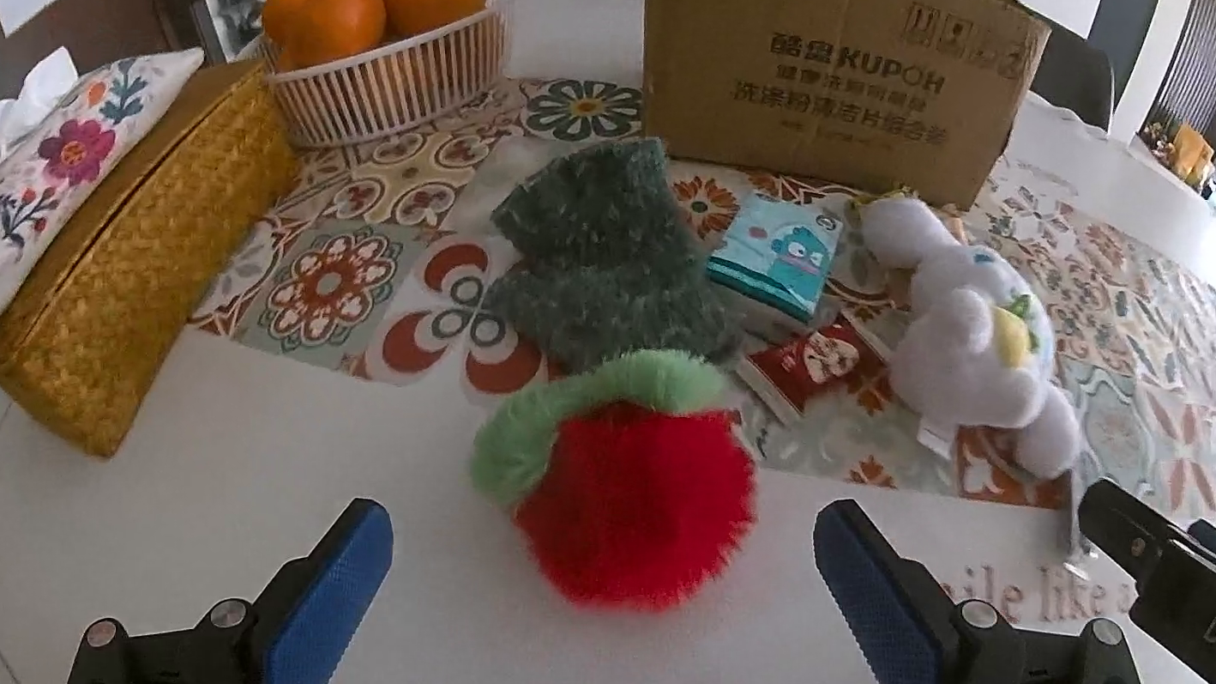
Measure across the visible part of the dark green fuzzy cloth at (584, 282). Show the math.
Actual size ≈ 9.5 cm
Opposite edges: (500, 320), (696, 234)
Size in pixels = √((696 − 500)² + (320 − 234)²) = 214 px
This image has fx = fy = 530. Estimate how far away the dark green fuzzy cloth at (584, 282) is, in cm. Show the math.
Depth = focal length × actual size ÷ size in pixels = 530 × 9.5 ÷ 214 = 23.5 cm
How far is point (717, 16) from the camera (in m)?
0.225
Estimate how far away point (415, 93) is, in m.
0.319
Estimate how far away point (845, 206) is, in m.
0.288
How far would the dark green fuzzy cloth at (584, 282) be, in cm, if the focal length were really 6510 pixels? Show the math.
Depth = focal length × actual size ÷ size in pixels = 6510 × 9.5 ÷ 214 = 289.0 cm
